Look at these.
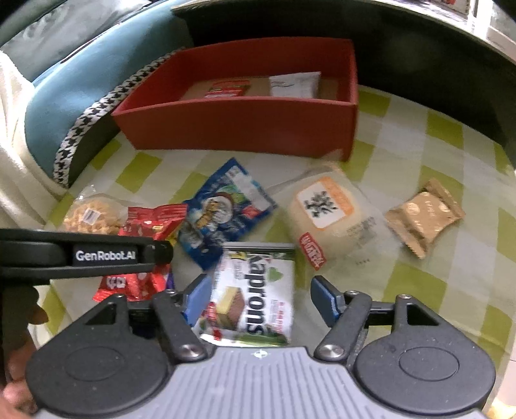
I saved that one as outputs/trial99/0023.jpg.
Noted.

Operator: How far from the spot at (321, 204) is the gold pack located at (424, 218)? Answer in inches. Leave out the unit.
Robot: 3.9
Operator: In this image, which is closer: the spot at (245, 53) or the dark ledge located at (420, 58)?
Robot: dark ledge located at (420, 58)
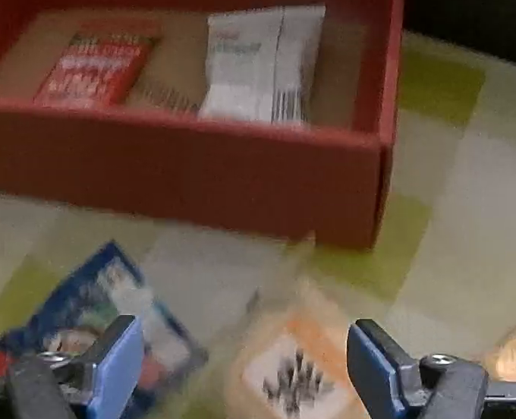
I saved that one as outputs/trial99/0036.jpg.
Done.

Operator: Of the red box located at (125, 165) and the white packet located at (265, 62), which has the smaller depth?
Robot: red box
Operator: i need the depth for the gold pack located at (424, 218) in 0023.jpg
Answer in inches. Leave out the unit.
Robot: 6.6
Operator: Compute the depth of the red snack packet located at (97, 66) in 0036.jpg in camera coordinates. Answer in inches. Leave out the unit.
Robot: 12.6
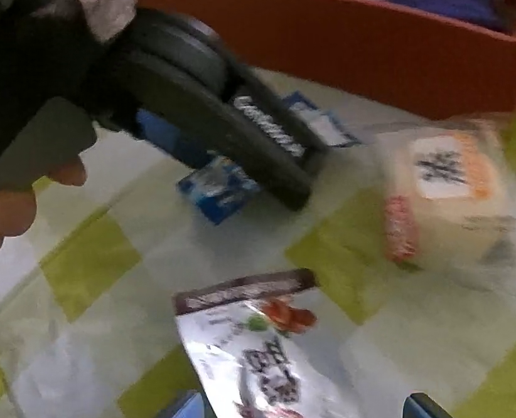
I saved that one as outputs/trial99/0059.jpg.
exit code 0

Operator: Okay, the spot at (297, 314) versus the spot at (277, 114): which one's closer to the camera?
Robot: spot at (277, 114)
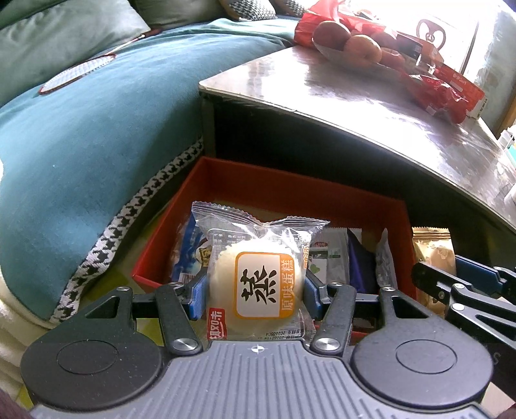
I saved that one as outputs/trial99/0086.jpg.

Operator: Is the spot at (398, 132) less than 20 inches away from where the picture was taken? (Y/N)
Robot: Y.
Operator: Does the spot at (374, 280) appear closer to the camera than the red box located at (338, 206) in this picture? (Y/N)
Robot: Y.
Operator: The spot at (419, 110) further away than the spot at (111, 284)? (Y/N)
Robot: Y.
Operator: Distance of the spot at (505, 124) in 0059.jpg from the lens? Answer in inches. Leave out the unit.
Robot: 8.4
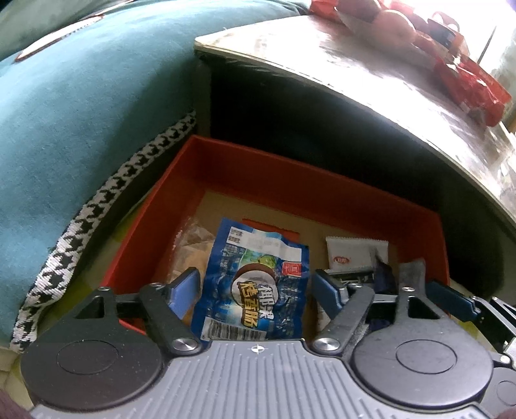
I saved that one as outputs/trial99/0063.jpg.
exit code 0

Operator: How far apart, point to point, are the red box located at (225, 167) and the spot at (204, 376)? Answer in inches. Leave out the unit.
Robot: 8.3
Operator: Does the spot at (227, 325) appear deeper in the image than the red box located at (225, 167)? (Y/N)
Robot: N.
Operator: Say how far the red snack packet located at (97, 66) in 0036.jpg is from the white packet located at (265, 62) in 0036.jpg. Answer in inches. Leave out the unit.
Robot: 4.1
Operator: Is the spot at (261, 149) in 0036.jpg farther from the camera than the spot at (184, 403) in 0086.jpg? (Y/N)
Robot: Y.
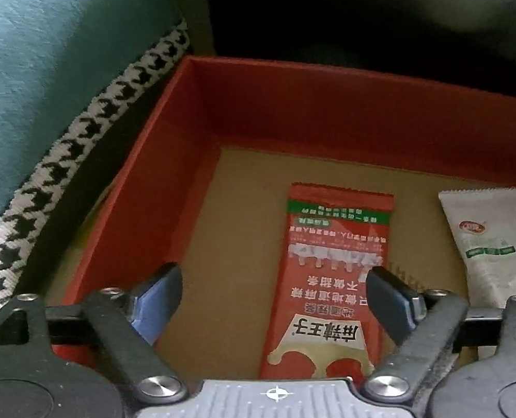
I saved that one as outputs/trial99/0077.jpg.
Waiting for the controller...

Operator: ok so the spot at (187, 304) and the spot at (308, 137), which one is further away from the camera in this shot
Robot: spot at (308, 137)
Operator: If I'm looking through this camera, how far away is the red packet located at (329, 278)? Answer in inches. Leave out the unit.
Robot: 7.6
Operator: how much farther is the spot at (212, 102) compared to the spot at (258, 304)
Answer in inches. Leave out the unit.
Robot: 1.2
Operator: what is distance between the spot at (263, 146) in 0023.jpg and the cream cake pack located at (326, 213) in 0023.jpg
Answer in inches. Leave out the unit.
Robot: 4.4
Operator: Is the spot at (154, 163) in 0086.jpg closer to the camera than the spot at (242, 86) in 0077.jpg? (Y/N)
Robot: N.
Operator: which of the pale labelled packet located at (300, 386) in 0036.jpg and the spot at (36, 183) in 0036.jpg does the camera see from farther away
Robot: spot at (36, 183) in 0036.jpg
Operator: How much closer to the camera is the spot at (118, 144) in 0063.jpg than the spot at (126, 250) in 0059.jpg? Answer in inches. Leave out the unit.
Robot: 3.2
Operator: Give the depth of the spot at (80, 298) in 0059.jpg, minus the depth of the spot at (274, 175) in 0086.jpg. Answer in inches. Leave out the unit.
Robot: -2.1
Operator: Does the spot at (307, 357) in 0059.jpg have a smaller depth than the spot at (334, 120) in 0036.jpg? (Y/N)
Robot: Y.
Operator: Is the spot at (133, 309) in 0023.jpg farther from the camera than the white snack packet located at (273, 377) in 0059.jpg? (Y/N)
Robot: N.
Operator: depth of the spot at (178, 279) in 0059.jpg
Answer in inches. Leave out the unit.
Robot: 9.1
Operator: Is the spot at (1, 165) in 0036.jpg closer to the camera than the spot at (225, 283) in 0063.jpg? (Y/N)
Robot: N.
